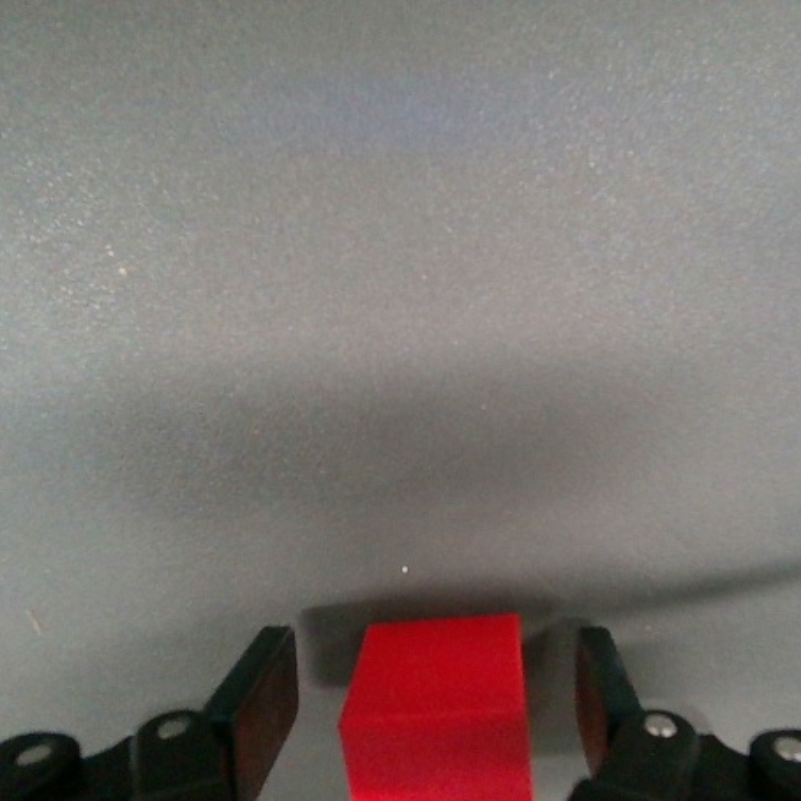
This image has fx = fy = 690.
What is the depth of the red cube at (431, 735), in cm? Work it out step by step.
Actual size ≈ 3.4 cm
Opposite edges: (343, 742), (528, 729)
Apparent size = √((528 - 343)² + (742 - 729)²) = 185 px
Depth = focal length · actual size / apparent size = 690 · 3.4 / 185 = 12.7 cm
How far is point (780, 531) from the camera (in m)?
0.147
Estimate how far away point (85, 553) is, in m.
0.151
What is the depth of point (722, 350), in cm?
13.8
